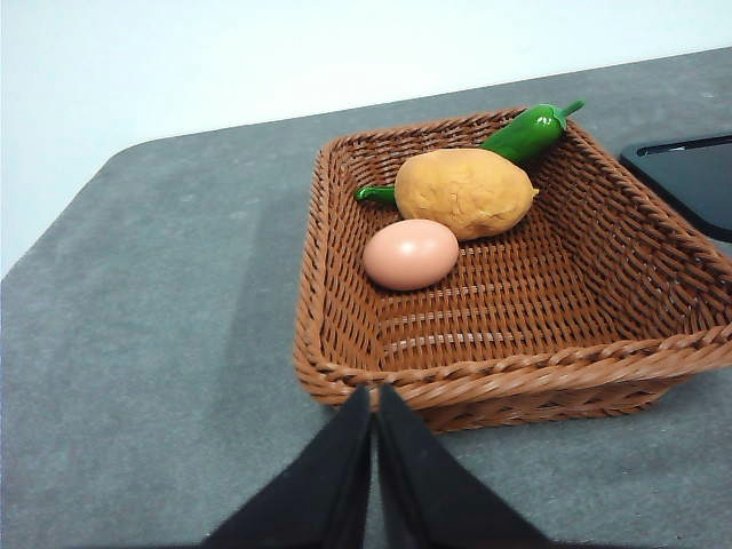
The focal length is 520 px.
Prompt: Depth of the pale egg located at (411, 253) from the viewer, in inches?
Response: 12.2in.

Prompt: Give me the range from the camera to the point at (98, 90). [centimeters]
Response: 66.1cm.

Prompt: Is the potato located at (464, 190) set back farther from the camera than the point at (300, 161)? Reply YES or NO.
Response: NO.

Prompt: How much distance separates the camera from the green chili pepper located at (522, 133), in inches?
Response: 15.0in.

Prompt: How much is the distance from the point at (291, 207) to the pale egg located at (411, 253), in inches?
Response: 8.0in.

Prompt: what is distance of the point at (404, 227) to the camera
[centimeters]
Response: 32.1cm.

